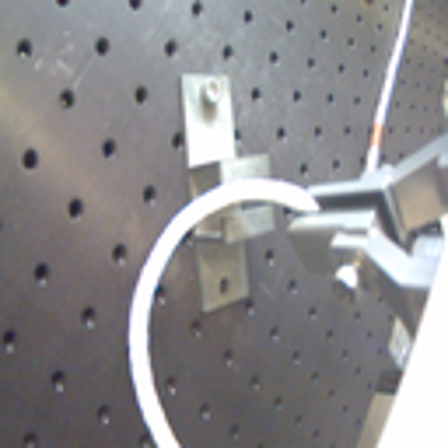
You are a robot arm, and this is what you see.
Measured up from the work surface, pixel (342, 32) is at 0.000m.
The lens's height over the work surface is 0.148m.
